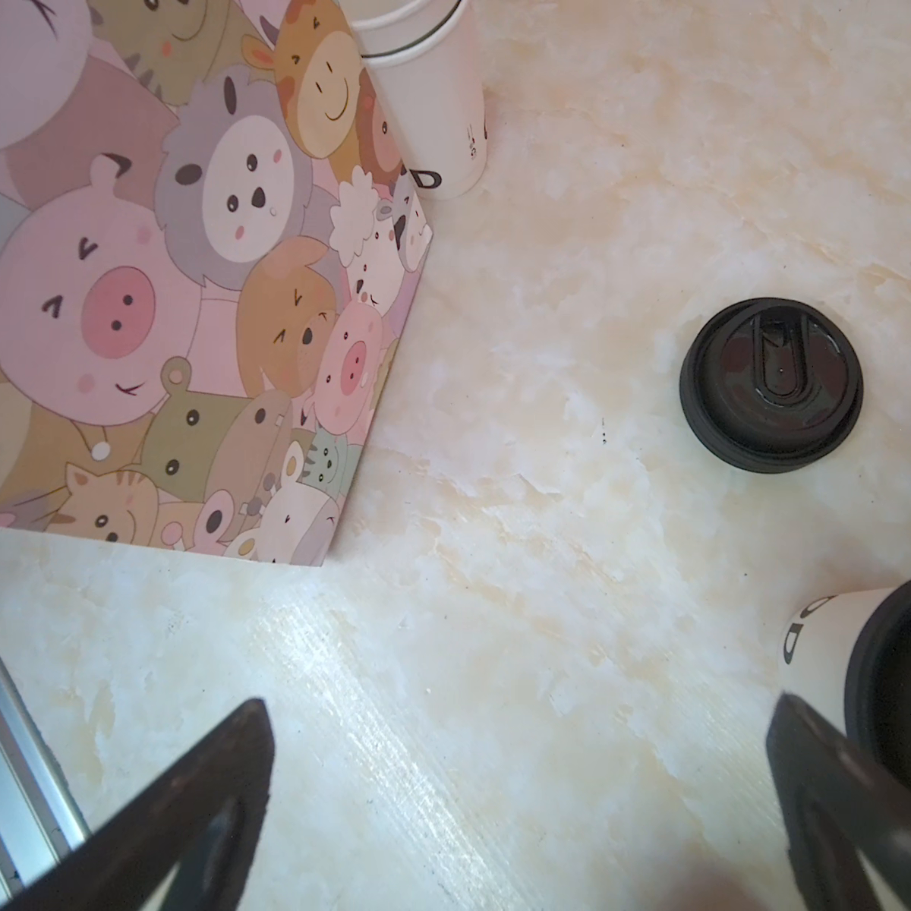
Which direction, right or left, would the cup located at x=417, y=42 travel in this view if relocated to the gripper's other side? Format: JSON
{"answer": "right"}
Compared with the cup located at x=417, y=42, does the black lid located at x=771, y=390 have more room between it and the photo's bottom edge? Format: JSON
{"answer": "no"}
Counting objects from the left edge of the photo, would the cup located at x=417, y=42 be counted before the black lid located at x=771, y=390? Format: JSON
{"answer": "yes"}
